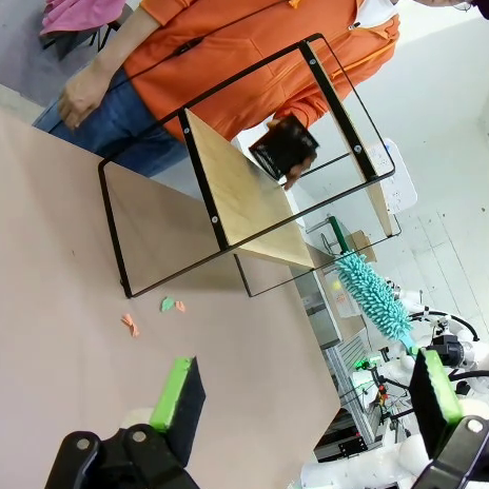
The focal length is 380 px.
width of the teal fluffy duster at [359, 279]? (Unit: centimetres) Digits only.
9.6
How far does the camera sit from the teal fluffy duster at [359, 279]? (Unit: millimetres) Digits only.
1007
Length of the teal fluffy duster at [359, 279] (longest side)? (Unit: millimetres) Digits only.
310
